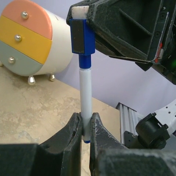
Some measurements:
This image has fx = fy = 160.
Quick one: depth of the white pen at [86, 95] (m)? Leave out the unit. 0.121
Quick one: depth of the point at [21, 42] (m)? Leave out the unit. 0.522
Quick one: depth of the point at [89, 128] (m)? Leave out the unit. 0.127
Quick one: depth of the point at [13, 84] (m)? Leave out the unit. 0.545
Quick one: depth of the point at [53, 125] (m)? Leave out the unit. 0.467
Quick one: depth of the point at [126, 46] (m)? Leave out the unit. 0.126
